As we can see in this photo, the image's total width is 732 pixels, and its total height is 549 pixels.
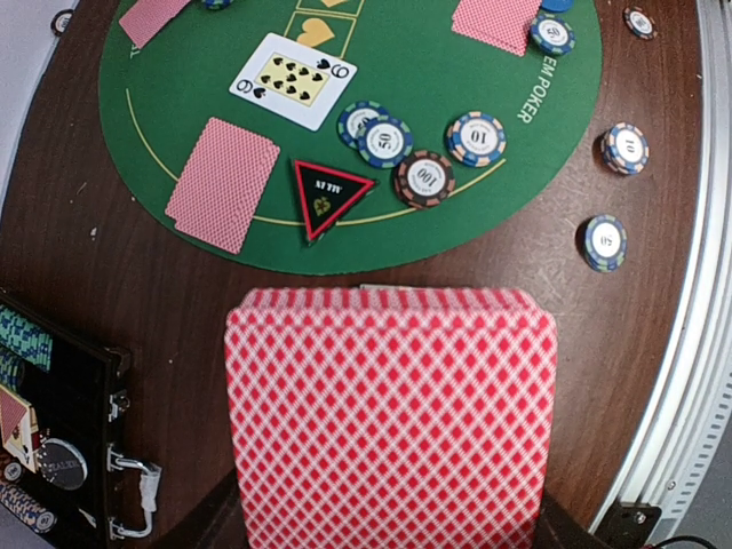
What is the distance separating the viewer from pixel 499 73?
0.870 ft

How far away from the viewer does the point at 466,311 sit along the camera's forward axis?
0.222 ft

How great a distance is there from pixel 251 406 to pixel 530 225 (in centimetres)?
25.5

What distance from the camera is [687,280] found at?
10.55 inches

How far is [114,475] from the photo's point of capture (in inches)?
11.03

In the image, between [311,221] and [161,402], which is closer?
[311,221]

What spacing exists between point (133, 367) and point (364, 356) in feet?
1.03

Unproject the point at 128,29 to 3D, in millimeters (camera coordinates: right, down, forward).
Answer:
(-250, -259, 274)

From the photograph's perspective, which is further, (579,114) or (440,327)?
(579,114)

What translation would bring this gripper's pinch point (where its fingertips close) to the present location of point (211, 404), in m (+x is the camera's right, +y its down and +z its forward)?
(-0.138, 0.045, 0.197)

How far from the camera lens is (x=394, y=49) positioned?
26.8 cm

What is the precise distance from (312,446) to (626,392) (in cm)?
31.3

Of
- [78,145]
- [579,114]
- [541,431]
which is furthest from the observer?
[78,145]

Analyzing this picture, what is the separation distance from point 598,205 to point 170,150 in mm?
354

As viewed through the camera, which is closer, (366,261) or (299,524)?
(299,524)

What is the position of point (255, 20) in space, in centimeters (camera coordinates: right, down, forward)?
(-10.5, -23.2, 27.0)

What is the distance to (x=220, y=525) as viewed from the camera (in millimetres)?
62

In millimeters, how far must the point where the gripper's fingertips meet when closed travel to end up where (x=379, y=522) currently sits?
25

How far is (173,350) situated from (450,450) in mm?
289

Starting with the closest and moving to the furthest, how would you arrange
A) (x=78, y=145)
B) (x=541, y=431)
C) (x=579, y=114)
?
1. (x=541, y=431)
2. (x=579, y=114)
3. (x=78, y=145)

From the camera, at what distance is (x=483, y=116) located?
10.16 inches

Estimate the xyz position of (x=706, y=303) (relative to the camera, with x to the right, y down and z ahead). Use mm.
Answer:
(307, 16, 267)

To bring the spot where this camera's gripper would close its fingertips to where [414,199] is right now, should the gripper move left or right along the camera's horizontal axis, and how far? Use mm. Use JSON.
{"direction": "right", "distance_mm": 26}

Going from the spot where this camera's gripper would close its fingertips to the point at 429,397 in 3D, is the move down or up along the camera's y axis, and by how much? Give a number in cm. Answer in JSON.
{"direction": "up", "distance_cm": 3.3}

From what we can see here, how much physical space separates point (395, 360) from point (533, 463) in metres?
0.03

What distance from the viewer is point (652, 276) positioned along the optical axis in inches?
10.63

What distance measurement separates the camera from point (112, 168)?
0.932ft
